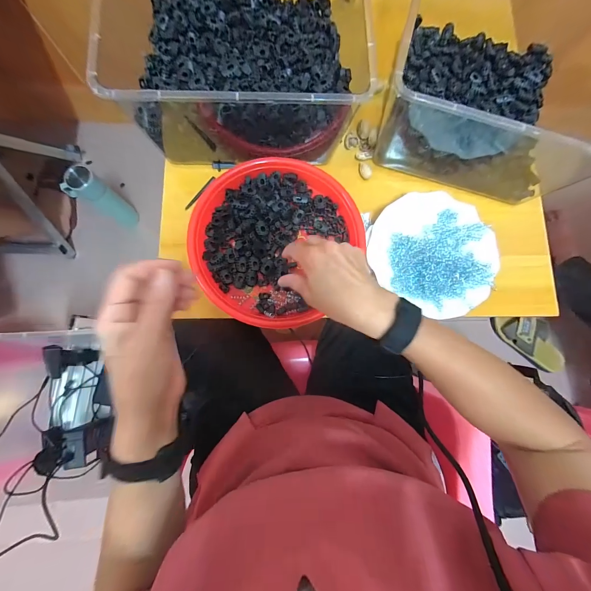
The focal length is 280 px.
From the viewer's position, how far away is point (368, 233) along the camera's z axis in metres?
0.404

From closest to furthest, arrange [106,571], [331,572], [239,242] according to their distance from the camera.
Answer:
[331,572]
[106,571]
[239,242]

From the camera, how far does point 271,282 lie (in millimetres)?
397

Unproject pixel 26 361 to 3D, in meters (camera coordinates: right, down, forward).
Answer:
(-0.742, 0.181, 0.768)

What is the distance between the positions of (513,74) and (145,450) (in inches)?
28.47

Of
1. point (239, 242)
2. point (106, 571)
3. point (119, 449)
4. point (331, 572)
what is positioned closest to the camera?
point (331, 572)

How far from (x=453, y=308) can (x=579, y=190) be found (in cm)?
173.9

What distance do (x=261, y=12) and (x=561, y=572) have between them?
2.177ft

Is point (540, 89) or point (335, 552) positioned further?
point (540, 89)

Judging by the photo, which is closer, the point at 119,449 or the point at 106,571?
the point at 119,449

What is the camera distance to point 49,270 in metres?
0.867

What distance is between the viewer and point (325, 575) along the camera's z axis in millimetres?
188

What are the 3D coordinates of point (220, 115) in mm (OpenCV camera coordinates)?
(-91, -217, 335)

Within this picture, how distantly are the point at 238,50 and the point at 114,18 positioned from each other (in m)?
0.587

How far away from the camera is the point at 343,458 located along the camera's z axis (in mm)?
296

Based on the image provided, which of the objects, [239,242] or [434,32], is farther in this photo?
[434,32]

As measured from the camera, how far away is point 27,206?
0.778 meters

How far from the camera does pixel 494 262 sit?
0.404 metres

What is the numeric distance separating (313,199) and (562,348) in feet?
3.923

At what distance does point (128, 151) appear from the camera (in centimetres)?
97.1

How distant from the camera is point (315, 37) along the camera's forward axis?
407 millimetres

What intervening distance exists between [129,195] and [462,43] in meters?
1.026

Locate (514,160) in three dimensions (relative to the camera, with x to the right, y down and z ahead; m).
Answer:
(0.340, -0.210, 0.432)
